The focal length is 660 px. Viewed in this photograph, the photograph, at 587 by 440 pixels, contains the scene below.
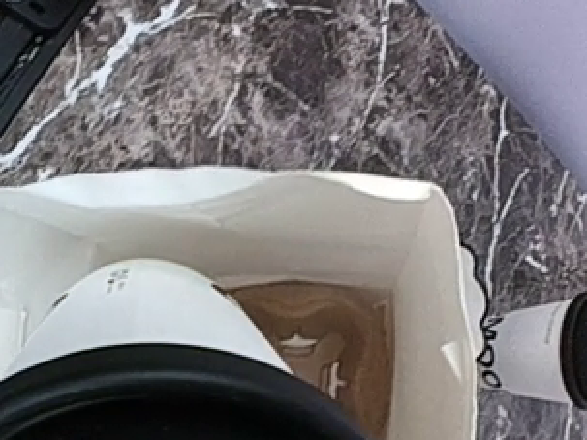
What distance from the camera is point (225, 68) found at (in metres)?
0.444

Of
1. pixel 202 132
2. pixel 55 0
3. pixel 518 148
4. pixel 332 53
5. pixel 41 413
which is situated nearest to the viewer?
pixel 41 413

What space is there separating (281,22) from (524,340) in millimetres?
298

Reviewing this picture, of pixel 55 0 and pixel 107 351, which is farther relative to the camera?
pixel 55 0

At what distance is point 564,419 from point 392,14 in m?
0.422

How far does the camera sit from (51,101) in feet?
1.202

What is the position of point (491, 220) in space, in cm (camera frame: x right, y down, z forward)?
(18.0, -0.3, 58.9)

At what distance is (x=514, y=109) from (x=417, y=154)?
0.558 ft

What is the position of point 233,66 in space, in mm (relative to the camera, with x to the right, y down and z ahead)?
(-39, -105, 448)

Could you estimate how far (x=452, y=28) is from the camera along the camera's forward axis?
649 millimetres

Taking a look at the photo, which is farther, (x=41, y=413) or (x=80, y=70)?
(x=80, y=70)

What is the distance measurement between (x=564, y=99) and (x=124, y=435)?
26.89 inches

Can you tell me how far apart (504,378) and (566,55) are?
32.9cm

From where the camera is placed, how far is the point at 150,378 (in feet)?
0.302

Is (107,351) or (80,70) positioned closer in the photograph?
(107,351)

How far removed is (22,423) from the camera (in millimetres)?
89

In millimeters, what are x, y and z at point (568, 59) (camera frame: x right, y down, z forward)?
(282, -163, 627)

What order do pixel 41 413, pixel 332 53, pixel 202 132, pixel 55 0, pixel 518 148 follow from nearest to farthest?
pixel 41 413 → pixel 55 0 → pixel 202 132 → pixel 332 53 → pixel 518 148

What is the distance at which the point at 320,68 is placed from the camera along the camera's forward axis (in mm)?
496

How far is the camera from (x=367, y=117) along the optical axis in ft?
1.692

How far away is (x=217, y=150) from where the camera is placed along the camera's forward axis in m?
0.429

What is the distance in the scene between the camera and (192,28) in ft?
1.426

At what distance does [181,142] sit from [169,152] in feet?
0.036
